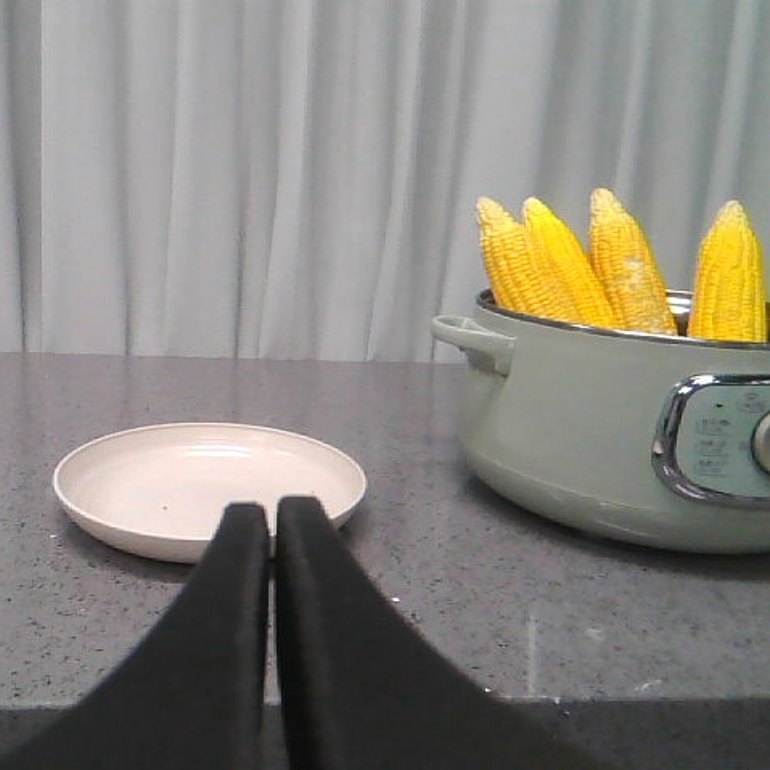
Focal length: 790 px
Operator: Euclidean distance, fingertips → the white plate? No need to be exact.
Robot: 16 inches
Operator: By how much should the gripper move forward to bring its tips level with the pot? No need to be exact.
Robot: 11 inches
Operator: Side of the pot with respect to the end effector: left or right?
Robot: Right
